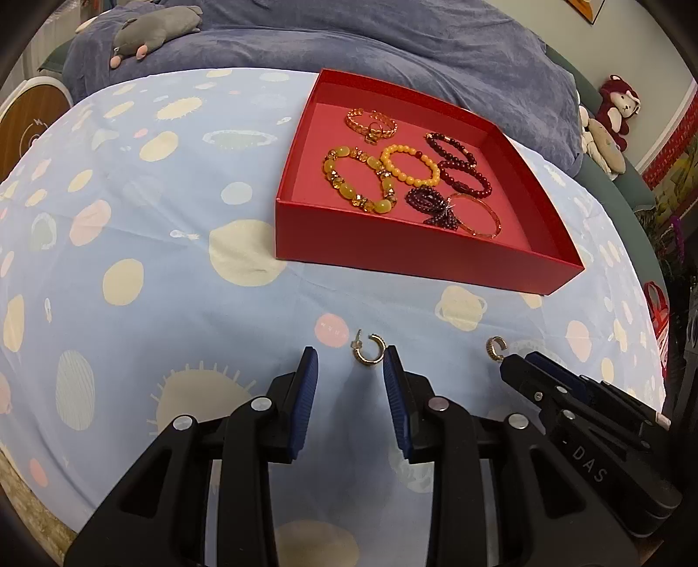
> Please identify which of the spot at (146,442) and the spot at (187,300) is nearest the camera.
The spot at (146,442) is closer to the camera.
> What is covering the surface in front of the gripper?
It is covered by a light blue cloth with a pattern of pale spots and planet-like shapes.
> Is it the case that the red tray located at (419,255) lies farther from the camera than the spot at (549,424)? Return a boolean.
True
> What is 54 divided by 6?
9
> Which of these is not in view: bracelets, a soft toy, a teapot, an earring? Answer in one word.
Teapot
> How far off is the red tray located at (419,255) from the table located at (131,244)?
18.9 cm or so.
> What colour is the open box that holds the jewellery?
Red
